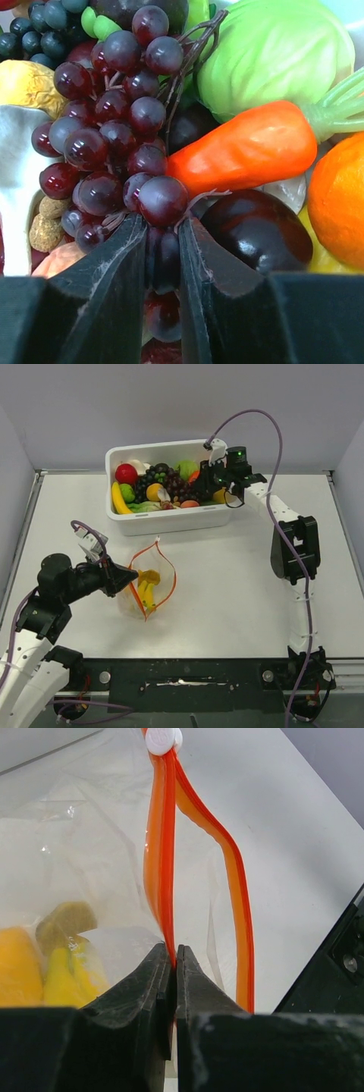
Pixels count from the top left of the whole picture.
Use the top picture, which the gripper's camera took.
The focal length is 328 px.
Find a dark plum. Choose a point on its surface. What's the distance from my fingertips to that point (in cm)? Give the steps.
Where the fingertips would meet: pixel (163, 220), depth ≈ 14.9 cm
Dark plum: pixel (258, 227), depth ≈ 16.5 cm
Ahead = object depth - fingertip depth = 16.5 - 14.9 = 1.6 cm
Right of the fingertips ≈ 4.8 cm
Down from the fingertips ≈ 0.6 cm
Straight-line distance = √(ahead² + right² + down²) = √(1.6² + 4.8² + 0.6²) = 5.1 cm
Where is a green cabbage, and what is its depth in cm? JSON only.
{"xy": [275, 58], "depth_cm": 17.4}
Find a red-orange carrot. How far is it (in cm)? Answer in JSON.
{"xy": [243, 148], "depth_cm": 16.8}
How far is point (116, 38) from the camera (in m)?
0.17
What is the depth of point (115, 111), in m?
0.17
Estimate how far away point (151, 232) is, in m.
0.13
